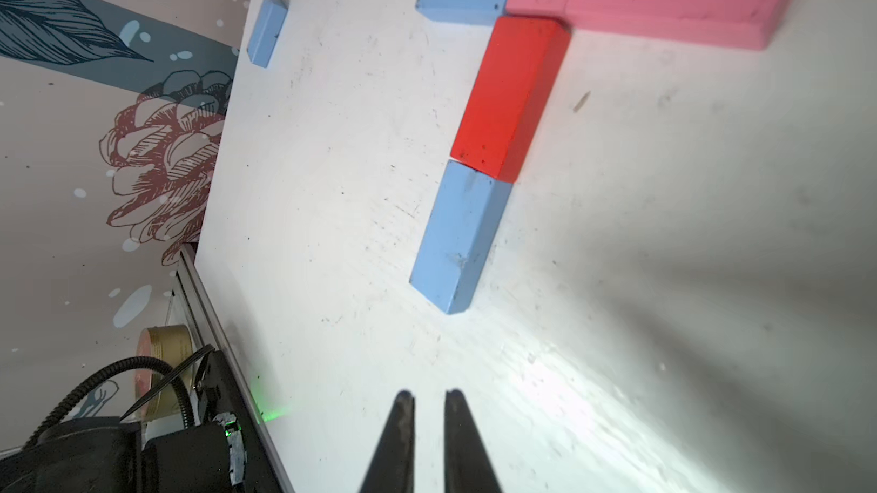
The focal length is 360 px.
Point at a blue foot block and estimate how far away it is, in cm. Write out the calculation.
Pixel: (458, 236)
Edge pixels: (434, 304), (481, 172)
Span in pixels = √((481 − 434)² + (304 − 172)²) = 140 px
Actual span ≈ 5.9 cm
Depth = focal length × actual span ÷ span in pixels = 360 × 5.9 ÷ 140 = 15.2 cm
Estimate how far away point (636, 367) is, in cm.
12.1
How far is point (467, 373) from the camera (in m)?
0.168
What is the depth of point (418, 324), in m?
0.192
